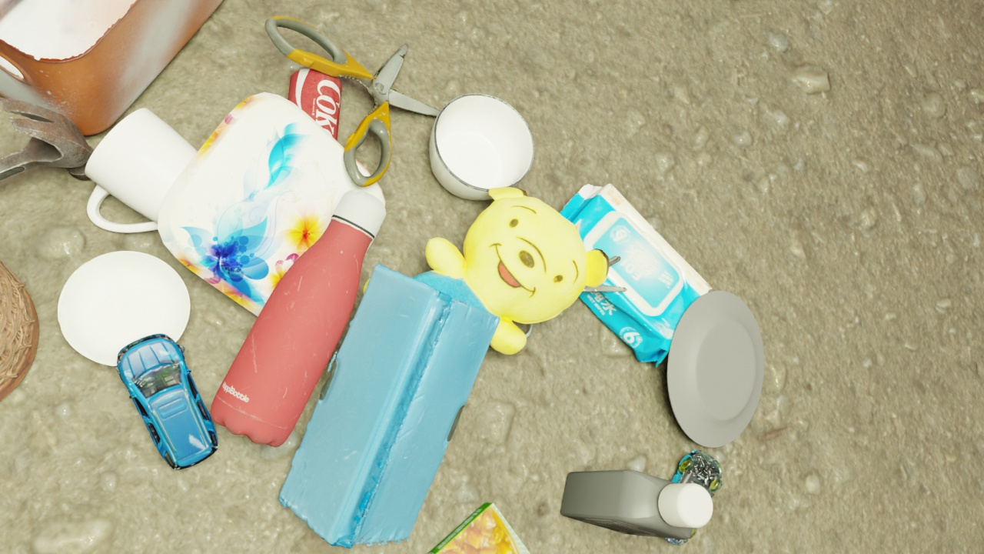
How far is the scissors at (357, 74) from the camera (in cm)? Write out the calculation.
Edges: (273, 17), (370, 185)
True size across the line of sight ≈ 20.0 cm
Size in the image = √((370 - 273)² + (185 - 17)²) = 194 px
Focal length ≈ 710 px
Depth = focal length × true size / size in the image = 710 × 20.0 / 194 = 73.2 cm
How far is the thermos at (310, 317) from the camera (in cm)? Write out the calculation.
Edges: (371, 193), (242, 435)
True size across the line of sight ≈ 24.7 cm
Size in the image = √((371 - 242)² + (435 - 193)²) = 274 px
Depth = focal length × true size / size in the image = 710 × 24.7 / 274 = 64.0 cm
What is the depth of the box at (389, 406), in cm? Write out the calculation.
Edges: (439, 291), (331, 545)
True size across the line of sight ≈ 25.2 cm
Size in the image = √((439 - 331)² + (545 - 291)²) = 276 px
Depth = focal length × true size / size in the image = 710 × 25.2 / 276 = 64.8 cm
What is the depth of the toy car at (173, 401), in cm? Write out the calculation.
Edges: (141, 339), (194, 464)
True size across the line of sight ≈ 11.7 cm
Size in the image = √((194 - 141)² + (464 - 339)²) = 136 px
Depth = focal length × true size / size in the image = 710 × 11.7 / 136 = 61.1 cm
